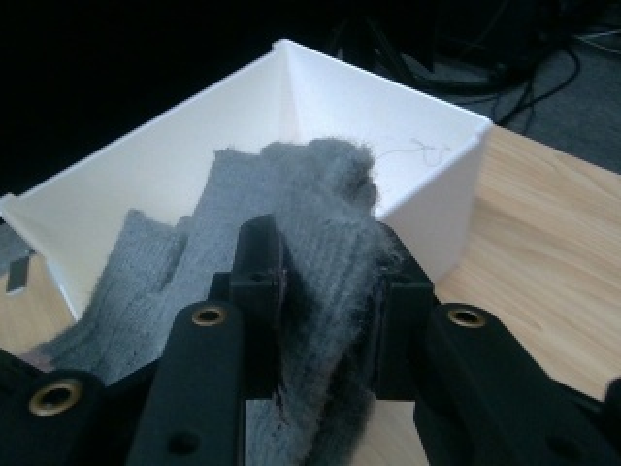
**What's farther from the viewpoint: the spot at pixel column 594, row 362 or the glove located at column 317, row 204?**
spot at pixel column 594, row 362

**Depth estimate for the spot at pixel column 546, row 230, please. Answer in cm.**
39.5

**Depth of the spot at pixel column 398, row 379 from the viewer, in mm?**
82

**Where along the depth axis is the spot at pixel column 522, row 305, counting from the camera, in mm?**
350

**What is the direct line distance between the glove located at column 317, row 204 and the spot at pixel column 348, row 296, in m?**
0.028

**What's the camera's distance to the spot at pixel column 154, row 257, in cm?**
16.1

